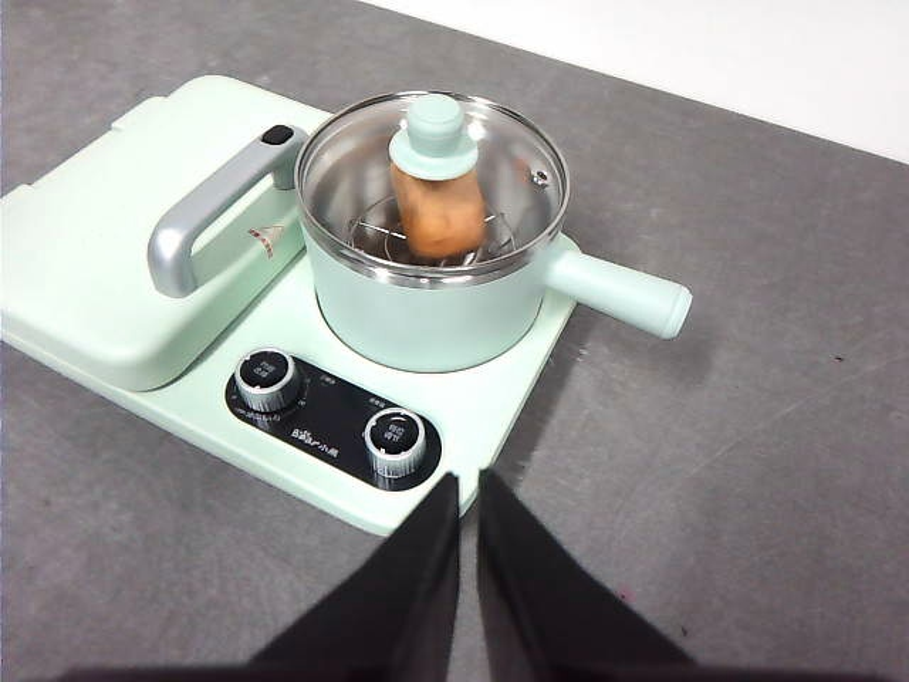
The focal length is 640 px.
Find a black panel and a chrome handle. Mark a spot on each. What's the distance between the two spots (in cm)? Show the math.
Black panel: at (334, 419), depth ≈ 36.7 cm
Chrome handle: at (199, 228), depth ≈ 36.2 cm
Offset across the image ≈ 13.2 cm
Depth offset = 36.7 - 36.2 = 0.5 cm
Total distance = sqrt(offset across the image^2 + depth offset^2) = sqrt(13.2^2 + 0.5^2) = 13.2 cm
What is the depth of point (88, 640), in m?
0.342
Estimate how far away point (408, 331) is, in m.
0.361
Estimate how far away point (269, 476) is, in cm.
35.9
